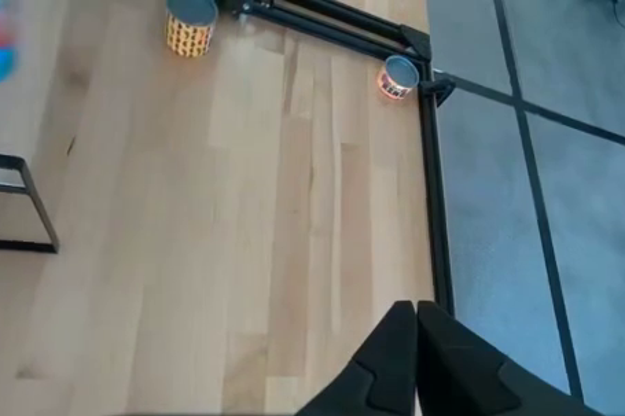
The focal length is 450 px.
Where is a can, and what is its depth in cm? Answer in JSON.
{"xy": [191, 21], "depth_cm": 56.7}
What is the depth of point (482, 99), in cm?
227.1
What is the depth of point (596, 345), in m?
2.01
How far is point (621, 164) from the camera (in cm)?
264.6
